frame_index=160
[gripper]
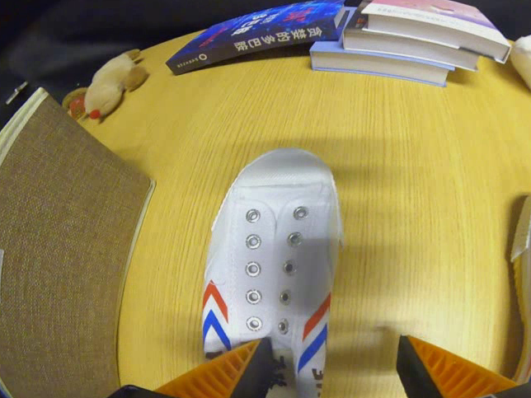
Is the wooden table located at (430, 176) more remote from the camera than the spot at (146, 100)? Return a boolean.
false
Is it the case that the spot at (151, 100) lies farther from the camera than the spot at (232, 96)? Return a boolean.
true
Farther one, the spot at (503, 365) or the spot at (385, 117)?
the spot at (385, 117)
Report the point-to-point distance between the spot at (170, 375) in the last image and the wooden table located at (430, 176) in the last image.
0.283 meters
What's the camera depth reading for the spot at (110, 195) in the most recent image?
0.212 meters
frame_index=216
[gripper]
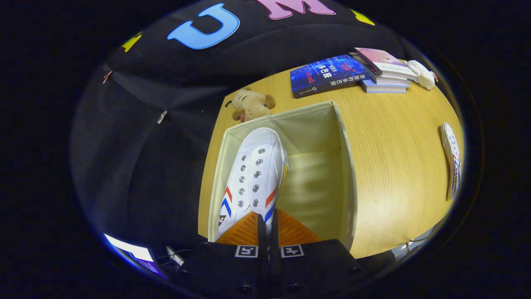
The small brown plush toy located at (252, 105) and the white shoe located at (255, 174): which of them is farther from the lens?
the small brown plush toy
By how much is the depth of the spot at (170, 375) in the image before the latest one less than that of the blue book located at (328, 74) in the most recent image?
0.166 meters
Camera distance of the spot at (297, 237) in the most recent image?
0.083 meters
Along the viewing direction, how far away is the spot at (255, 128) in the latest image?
0.238 meters
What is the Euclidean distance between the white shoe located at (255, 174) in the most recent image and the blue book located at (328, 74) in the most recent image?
0.414 meters
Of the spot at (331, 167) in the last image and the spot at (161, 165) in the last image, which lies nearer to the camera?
the spot at (331, 167) in the last image
